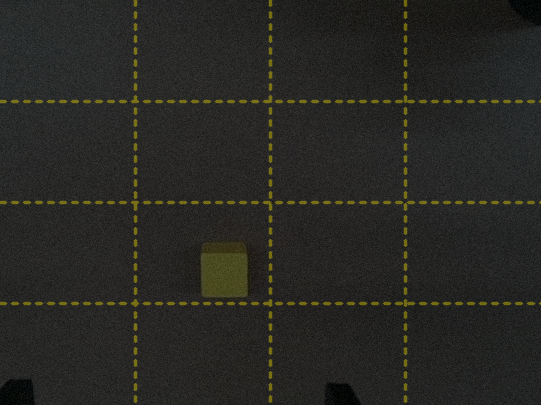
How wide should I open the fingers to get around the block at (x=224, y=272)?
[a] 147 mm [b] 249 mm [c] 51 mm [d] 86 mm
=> c
